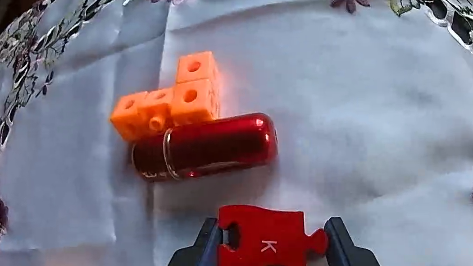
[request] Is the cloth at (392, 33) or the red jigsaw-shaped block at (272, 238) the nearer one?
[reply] red jigsaw-shaped block
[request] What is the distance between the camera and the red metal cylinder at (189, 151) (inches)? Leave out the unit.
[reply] 4.8
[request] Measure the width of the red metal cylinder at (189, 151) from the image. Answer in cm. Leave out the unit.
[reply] 2.4
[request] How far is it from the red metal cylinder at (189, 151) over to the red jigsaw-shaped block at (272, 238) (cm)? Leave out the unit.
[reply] 5.3
